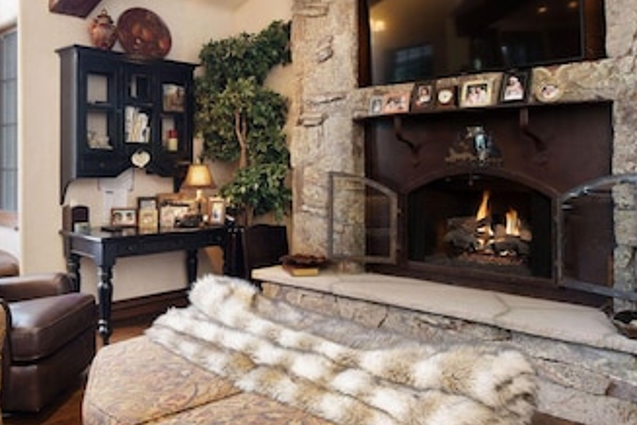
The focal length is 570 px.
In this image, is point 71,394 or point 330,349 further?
point 71,394

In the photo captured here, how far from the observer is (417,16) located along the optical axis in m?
3.67

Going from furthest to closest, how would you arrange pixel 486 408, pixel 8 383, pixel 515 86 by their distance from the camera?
pixel 515 86
pixel 8 383
pixel 486 408

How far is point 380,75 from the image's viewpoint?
3854 mm

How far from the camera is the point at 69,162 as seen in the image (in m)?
3.75

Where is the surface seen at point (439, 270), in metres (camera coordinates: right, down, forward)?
(0.73, 0.35, 3.85)

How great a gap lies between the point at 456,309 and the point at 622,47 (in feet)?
4.96

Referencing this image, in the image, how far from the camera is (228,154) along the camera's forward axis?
4.63m

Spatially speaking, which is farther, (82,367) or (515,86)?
(515,86)

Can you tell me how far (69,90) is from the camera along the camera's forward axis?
12.1ft

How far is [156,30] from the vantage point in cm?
422

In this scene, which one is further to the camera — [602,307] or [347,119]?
[347,119]

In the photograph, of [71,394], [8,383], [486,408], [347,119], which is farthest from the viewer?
[347,119]

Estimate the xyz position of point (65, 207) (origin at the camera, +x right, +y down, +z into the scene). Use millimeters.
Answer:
(-1801, -35, 3825)

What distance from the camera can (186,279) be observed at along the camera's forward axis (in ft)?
15.2

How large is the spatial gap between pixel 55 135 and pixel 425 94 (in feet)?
8.15

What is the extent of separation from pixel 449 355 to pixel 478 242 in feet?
7.86

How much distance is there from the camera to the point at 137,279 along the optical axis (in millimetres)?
4294

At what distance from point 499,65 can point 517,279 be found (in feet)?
4.03

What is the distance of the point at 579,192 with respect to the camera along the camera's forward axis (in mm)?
3129

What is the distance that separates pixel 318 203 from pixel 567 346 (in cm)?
180

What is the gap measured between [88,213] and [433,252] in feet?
7.96

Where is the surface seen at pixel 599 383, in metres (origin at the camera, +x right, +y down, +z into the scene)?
(1.20, 0.74, 2.83)
